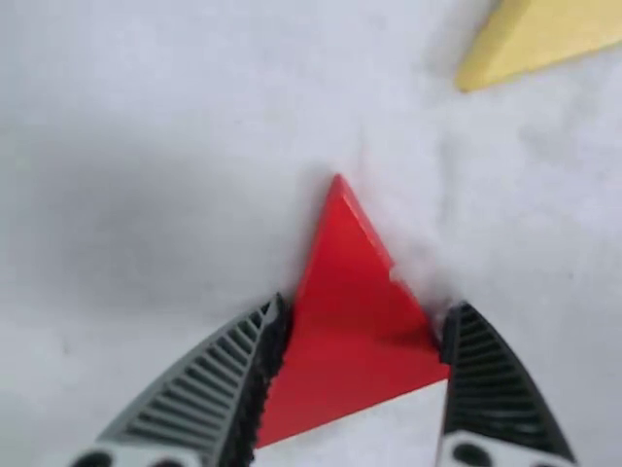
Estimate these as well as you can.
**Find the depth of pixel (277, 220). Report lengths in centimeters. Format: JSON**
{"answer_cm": 10.2}

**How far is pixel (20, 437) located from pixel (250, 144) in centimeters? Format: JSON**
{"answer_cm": 13.6}

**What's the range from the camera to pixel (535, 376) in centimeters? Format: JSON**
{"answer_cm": 13.4}

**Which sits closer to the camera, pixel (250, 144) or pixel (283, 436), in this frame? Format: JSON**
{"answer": "pixel (250, 144)"}

